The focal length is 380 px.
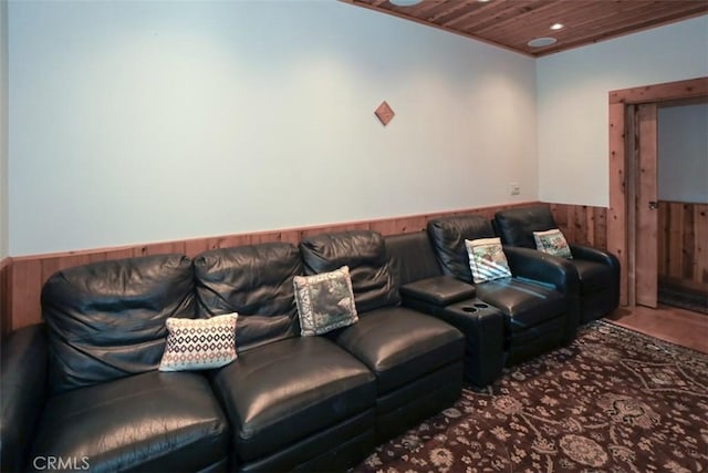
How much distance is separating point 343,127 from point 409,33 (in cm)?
113

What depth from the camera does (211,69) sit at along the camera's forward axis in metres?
2.41

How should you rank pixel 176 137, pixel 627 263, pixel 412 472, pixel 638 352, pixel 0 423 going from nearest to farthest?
1. pixel 0 423
2. pixel 412 472
3. pixel 176 137
4. pixel 638 352
5. pixel 627 263

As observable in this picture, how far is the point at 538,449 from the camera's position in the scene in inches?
77.2

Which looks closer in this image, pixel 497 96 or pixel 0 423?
pixel 0 423

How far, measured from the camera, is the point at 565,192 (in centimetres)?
436

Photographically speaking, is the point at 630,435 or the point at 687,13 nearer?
the point at 630,435

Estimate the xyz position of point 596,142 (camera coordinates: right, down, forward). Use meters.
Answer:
(2.55, -0.99, 4.04)

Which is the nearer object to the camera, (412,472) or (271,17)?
(412,472)

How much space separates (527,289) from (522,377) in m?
0.63

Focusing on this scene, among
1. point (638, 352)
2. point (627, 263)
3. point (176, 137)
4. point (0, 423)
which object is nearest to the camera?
point (0, 423)

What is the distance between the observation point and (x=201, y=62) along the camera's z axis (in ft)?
7.81

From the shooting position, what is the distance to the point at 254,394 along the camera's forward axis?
1.63 m

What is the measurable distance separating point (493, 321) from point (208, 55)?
96.5 inches

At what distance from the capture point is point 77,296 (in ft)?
6.14

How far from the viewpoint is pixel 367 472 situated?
1829 millimetres

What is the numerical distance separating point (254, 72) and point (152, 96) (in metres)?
0.67

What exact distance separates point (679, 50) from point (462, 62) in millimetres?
1881

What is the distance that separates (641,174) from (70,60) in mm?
4785

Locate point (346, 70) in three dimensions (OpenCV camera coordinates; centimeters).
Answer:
(-6, -129, 298)

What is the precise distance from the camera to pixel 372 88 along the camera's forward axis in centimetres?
314

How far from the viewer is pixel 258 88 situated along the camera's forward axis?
2592 millimetres

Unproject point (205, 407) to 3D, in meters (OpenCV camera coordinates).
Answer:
(-0.61, 0.70, 1.57)
